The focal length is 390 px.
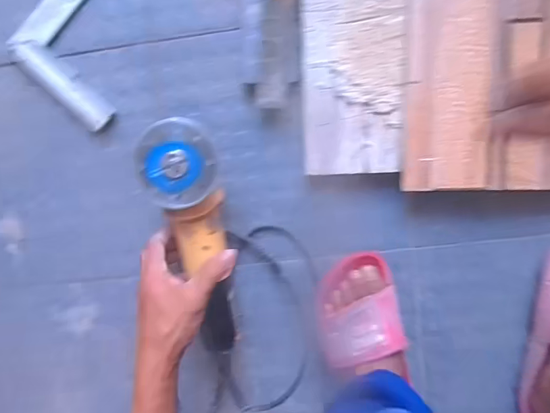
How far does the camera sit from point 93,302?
20.33 inches

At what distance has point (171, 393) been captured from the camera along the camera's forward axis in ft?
1.215

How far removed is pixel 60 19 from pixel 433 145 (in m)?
0.469

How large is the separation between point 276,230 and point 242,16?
0.270 m

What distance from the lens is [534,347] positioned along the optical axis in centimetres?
51.7

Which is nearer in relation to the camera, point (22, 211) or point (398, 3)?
point (398, 3)

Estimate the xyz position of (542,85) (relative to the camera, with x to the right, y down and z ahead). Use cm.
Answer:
(16.6, -7.7, 26.0)

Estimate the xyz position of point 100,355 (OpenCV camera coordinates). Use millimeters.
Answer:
(-242, 205, 532)

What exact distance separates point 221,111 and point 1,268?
0.375 m

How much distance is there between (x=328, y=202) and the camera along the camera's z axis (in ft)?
1.752

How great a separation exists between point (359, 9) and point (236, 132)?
197 millimetres

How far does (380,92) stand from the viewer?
17.96 inches

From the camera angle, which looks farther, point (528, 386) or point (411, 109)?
point (528, 386)

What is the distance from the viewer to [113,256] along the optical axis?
1.678 ft

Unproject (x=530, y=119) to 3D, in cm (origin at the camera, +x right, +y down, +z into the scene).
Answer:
(17.4, -6.2, 28.8)

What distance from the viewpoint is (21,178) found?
487 millimetres

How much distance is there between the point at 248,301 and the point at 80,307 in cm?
22.7

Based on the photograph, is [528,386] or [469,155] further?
[528,386]

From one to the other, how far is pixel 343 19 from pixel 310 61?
0.194 ft

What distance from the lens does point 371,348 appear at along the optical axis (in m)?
0.486

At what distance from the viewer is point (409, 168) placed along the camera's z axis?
1.543ft
